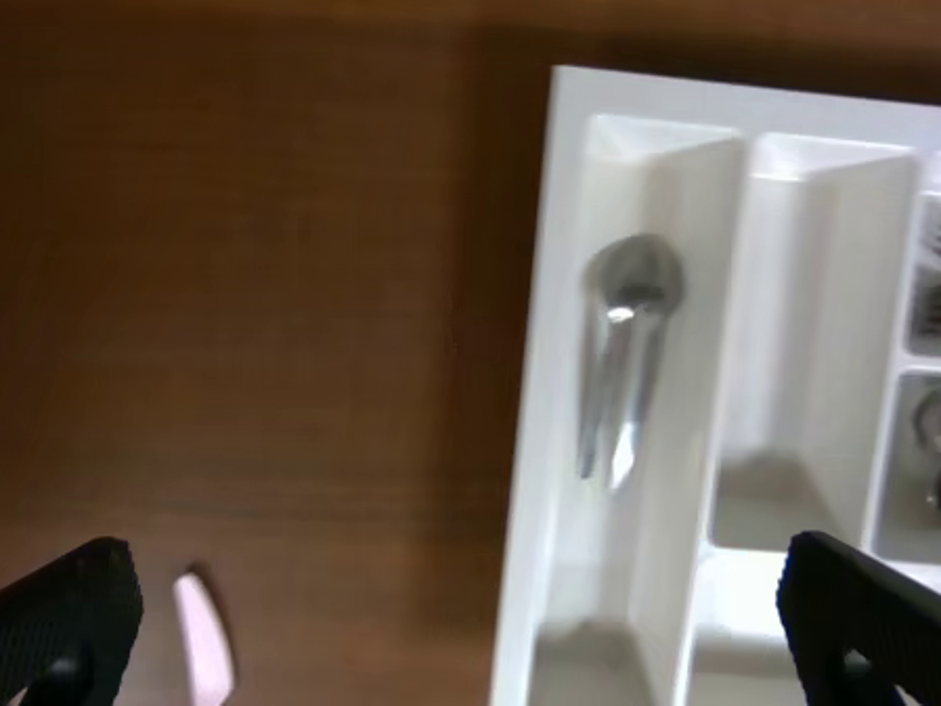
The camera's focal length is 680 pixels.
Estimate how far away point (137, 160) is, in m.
0.351
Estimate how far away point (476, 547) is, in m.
0.375
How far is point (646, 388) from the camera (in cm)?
36.1
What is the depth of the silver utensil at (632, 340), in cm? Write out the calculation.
Physical size ≈ 13.4 cm
Edge pixels: (620, 483), (641, 235)
Apparent size = √((641 − 620)² + (483 − 235)²) = 249 px
Distance = focal length × physical size ÷ apparent size = 680 × 13.4 ÷ 249 = 36.6 cm
